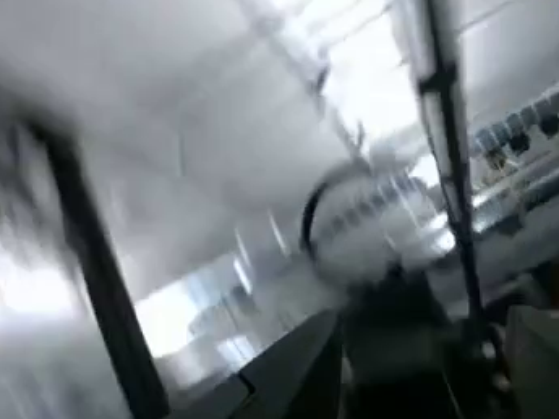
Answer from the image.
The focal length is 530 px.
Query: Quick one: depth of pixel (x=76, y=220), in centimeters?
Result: About 71.7 centimeters
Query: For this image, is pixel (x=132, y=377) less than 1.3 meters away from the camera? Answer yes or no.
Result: Yes
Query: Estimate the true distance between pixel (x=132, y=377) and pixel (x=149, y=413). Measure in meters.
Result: About 0.047 meters
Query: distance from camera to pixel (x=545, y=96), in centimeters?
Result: About 395.0 centimeters
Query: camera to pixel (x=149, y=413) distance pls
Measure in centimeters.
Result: About 60.8 centimeters
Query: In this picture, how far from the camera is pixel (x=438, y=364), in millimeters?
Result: About 228 millimeters
